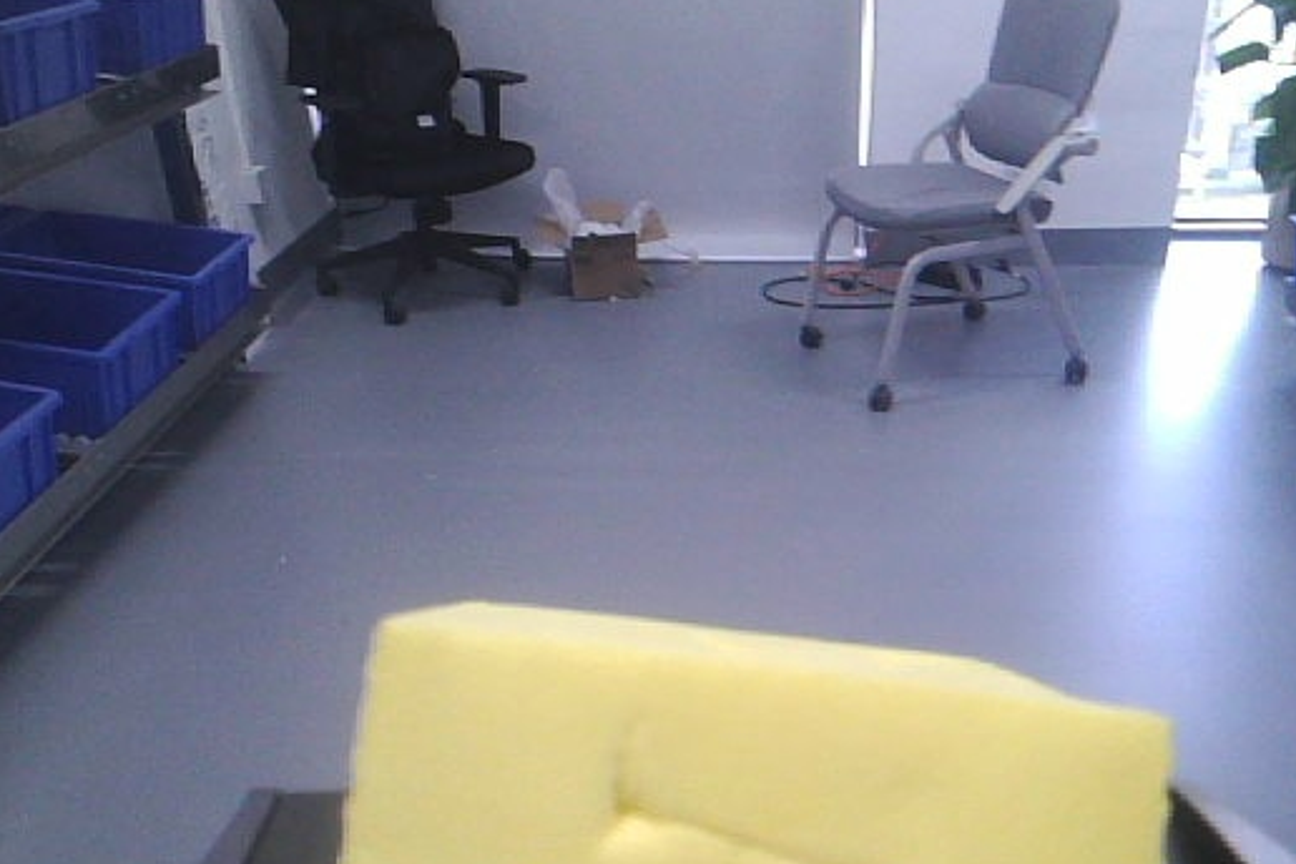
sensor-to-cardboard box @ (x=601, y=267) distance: 351.8 cm
